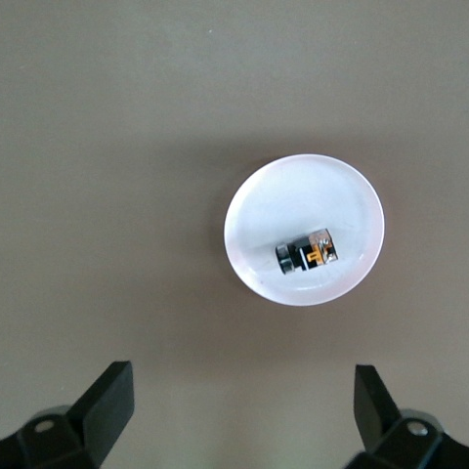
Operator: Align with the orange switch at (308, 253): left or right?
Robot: In this image, the orange switch at (308, 253) sits on the gripper's right.
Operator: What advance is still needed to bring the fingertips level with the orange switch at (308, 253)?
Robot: Moving straight along its axis, the tool tip reaches the level of the orange switch at (308, 253) after 265 mm.
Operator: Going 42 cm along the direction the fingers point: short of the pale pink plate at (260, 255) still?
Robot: Nope
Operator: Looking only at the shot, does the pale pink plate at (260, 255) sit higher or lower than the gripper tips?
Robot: The pale pink plate at (260, 255) is higher in the shot.
